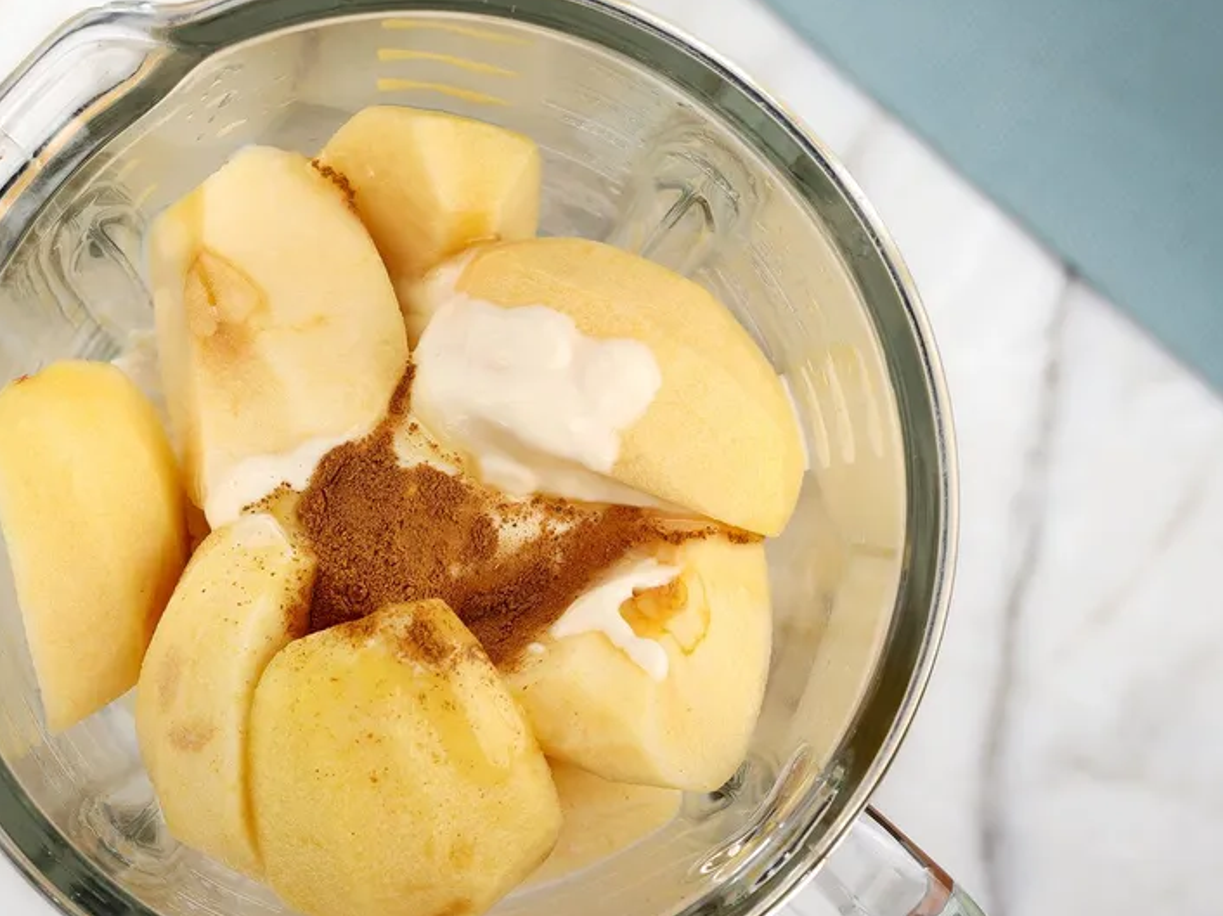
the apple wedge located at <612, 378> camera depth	268 millimeters.
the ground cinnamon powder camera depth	282 millimeters.
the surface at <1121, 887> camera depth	364 millimeters.
